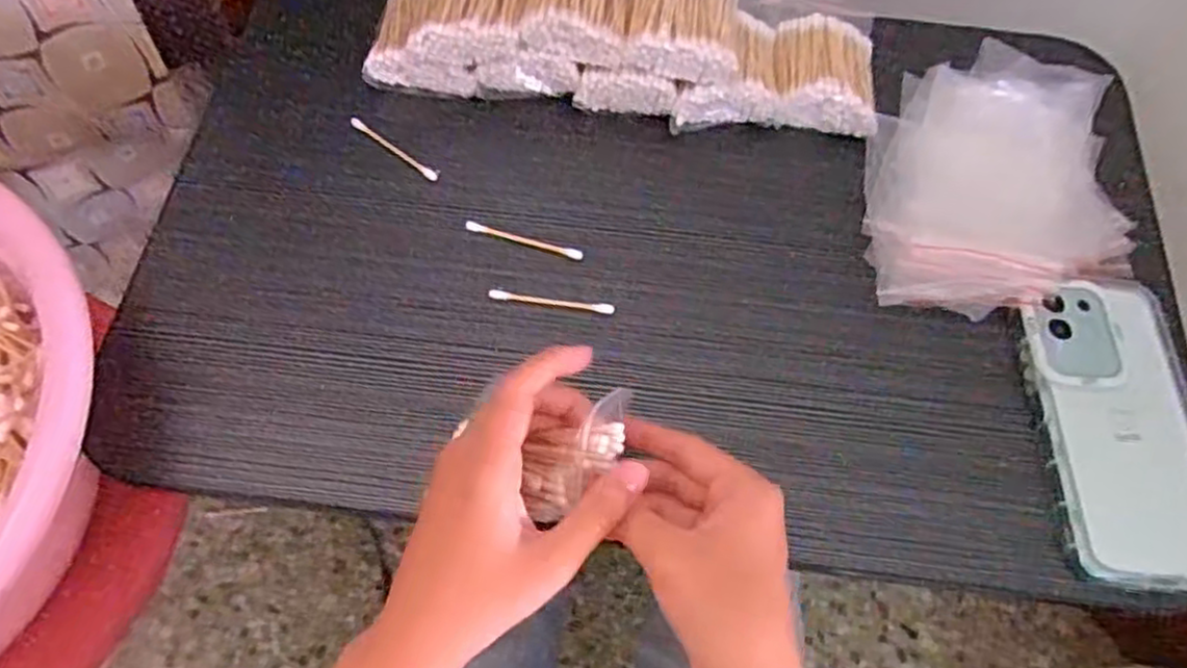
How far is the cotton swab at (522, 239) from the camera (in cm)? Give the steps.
Opposite edges: (464, 224), (583, 257)
Actual span ≈ 7.1 cm
Span in pixels = √((583 − 464)² + (257 − 224)²) = 123 px
Focal length ≈ 740 px
Depth = focal length × actual span / span in pixels = 740 × 7.1 / 123 = 42.7 cm
